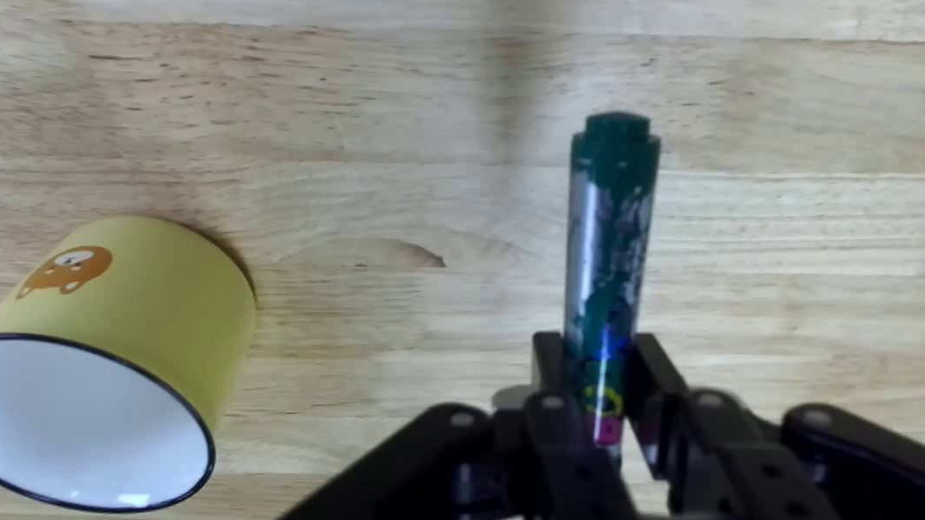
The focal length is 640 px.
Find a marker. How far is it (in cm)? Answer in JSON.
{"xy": [613, 236], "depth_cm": 13.9}
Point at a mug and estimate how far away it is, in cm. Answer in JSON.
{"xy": [157, 306], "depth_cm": 22.9}
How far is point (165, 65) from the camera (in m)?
0.231
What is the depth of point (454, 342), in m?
0.318
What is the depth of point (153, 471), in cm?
25.3
